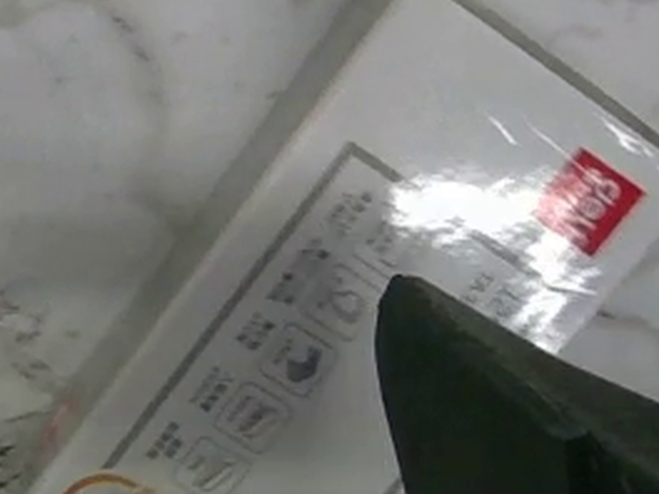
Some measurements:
What's the range from the camera to the point at <233, 91>, in mm?
Answer:
approx. 194 millimeters
need distance the point at <268, 106> to the point at <368, 200>
Measure in mm.
Answer:
approx. 29 millimeters
In the actual world, the point at <233, 91> is how far from the point at <101, 125>, in mm?
Answer:
approx. 25 millimeters
